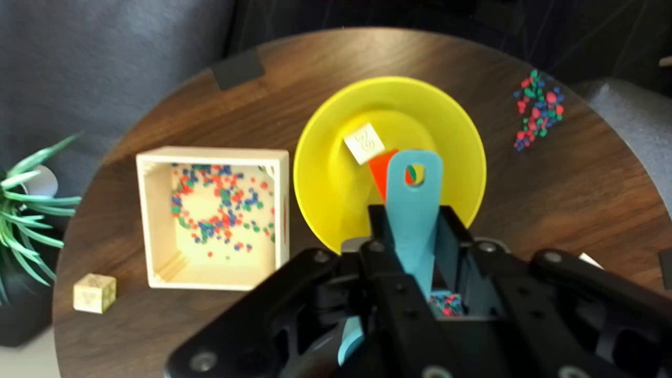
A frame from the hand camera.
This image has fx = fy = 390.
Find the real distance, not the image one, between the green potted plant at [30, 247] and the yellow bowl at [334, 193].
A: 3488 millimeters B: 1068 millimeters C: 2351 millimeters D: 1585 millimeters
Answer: B
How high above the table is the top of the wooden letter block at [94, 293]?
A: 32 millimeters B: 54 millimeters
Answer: A
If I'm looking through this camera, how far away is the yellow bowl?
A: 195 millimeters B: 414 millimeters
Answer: B
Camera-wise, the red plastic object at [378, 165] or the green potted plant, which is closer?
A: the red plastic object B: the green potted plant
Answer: A
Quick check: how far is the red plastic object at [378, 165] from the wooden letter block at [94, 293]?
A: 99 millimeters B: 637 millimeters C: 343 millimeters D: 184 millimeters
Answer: C
